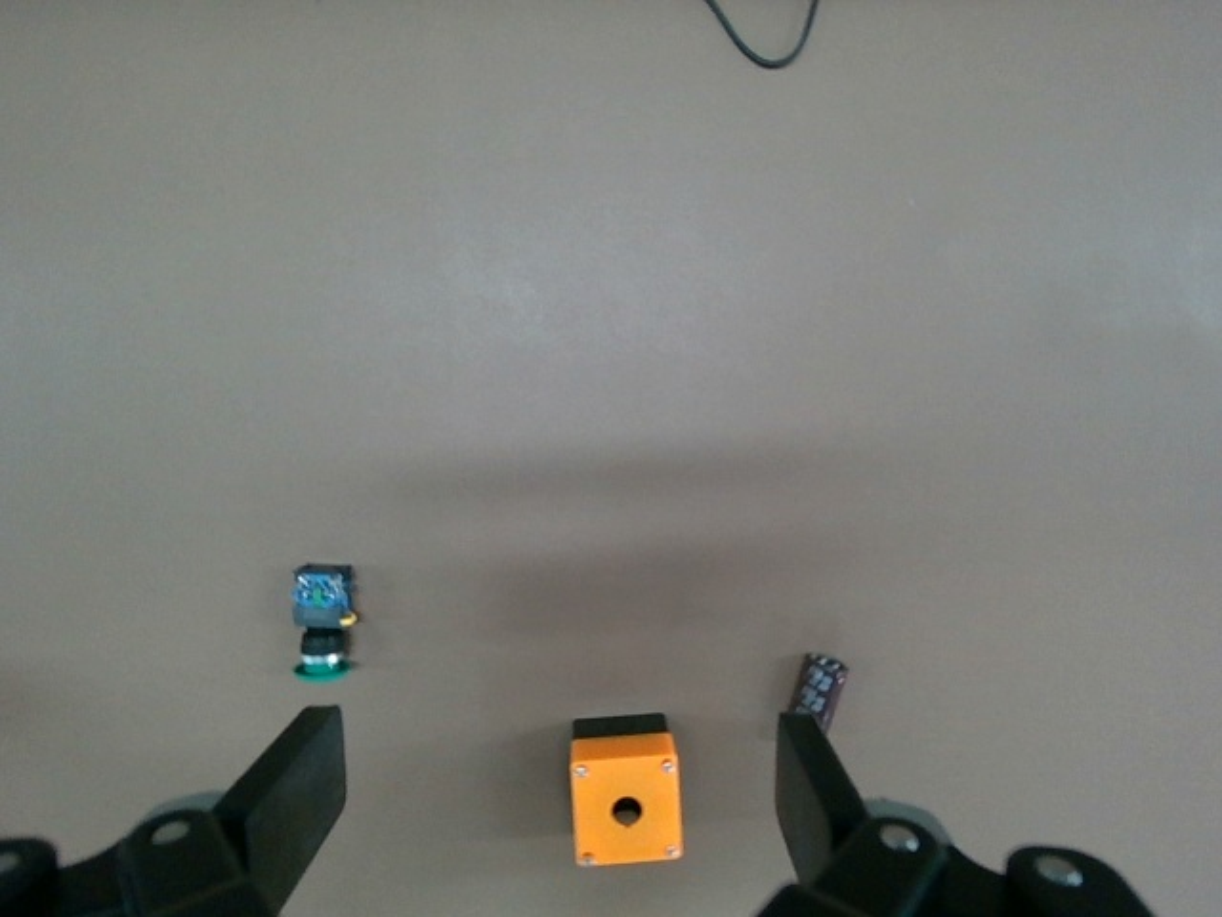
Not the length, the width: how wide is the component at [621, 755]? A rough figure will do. 7 cm.
